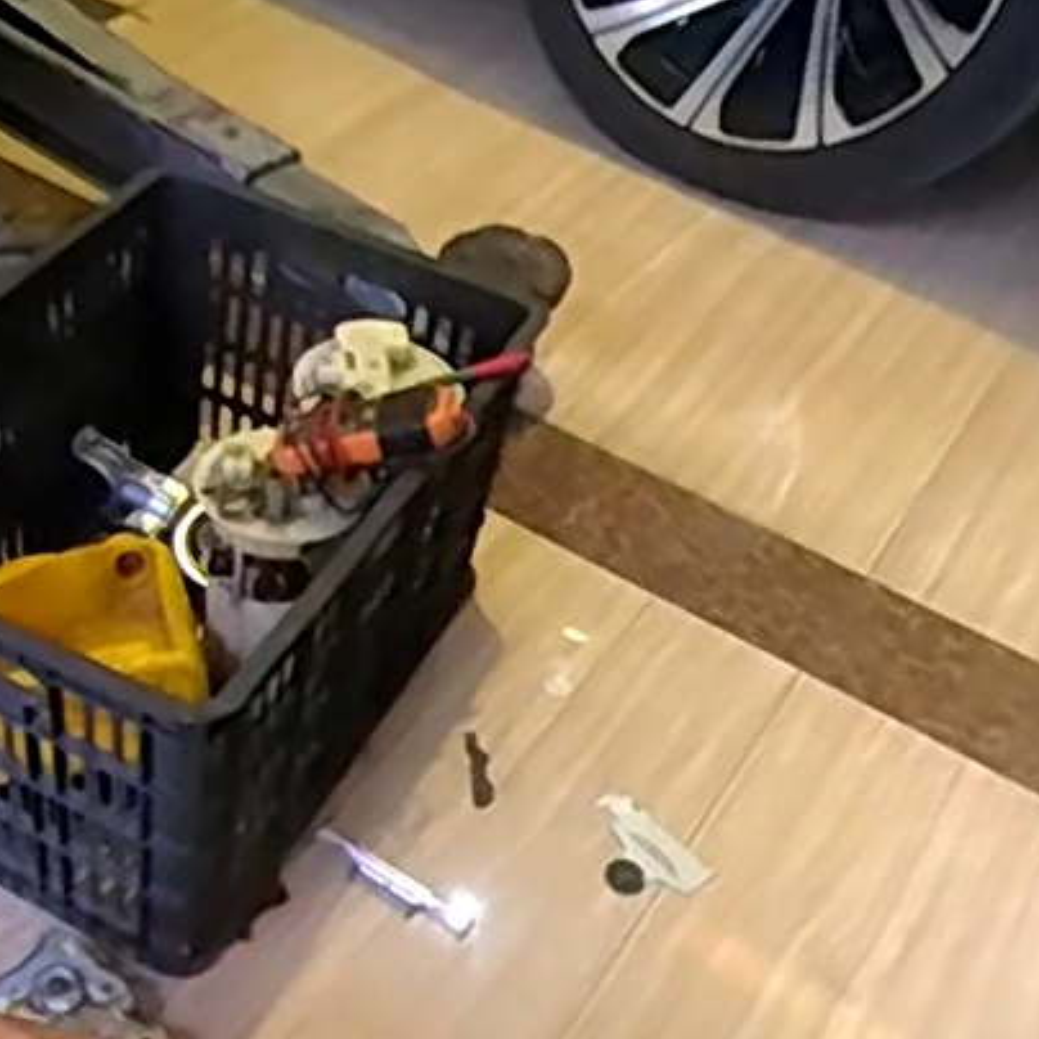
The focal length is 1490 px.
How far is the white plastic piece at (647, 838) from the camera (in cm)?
112.1
